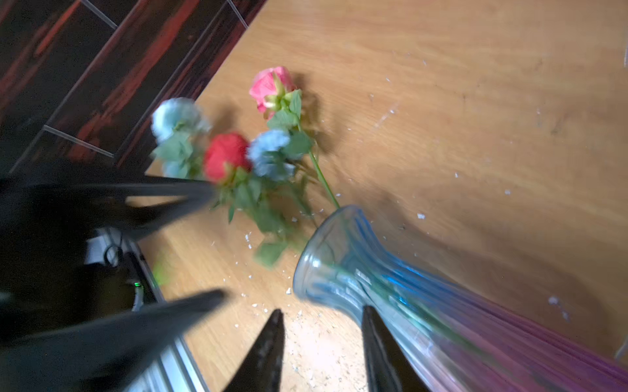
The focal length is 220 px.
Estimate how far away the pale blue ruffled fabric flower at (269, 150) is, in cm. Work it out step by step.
Physical size: about 6.0 cm
Opposite edges: (266, 132), (274, 180)
Size in pixels = sqrt((274 - 266)^2 + (180 - 132)^2) = 49 px
Distance = focal length * physical size / size in pixels = 220 * 6.0 / 49 = 26.9 cm
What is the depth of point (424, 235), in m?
0.23
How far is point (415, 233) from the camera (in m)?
0.24
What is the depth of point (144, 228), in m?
0.15
